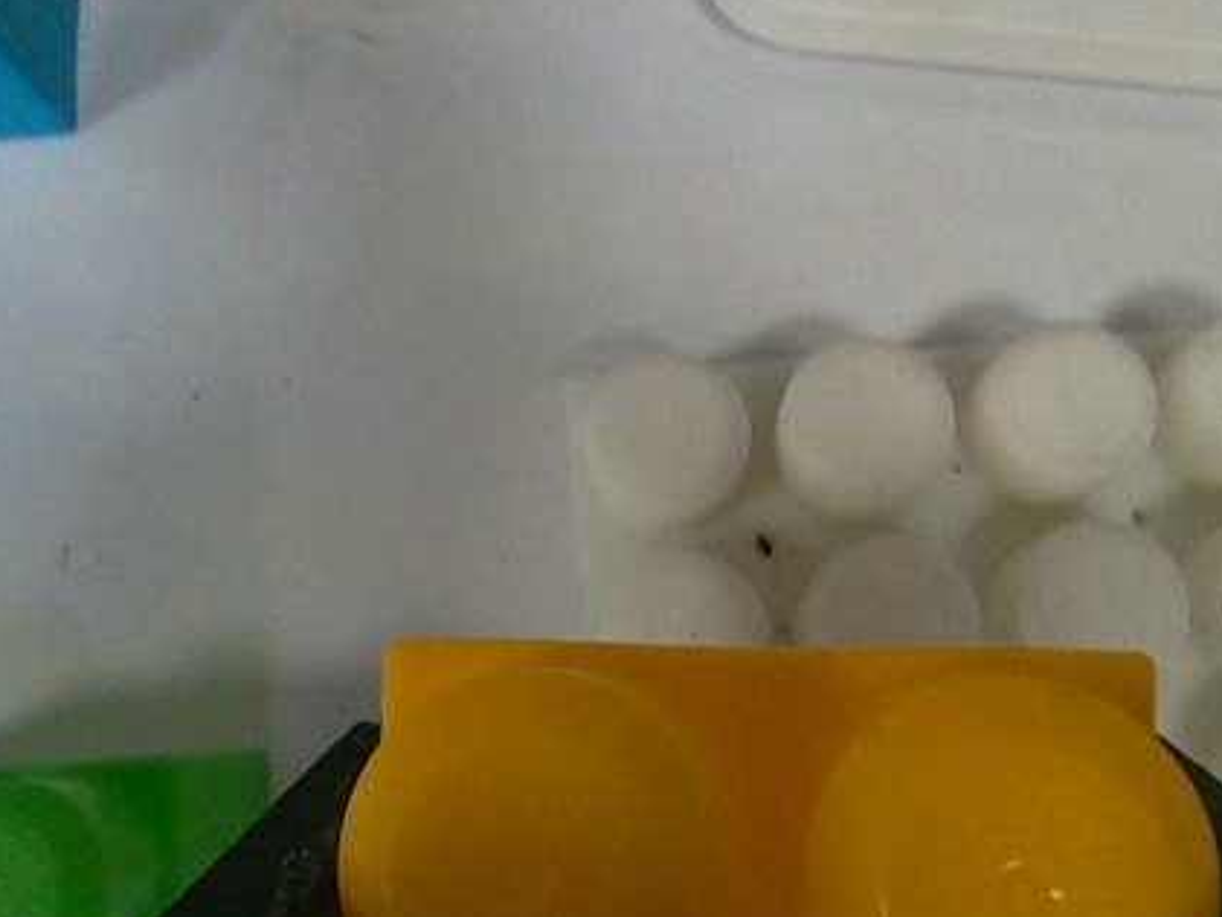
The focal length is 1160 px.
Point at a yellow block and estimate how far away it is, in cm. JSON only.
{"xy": [941, 857], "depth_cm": 7.5}
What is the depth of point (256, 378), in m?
0.21
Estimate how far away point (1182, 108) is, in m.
0.22
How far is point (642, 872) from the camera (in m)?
0.08
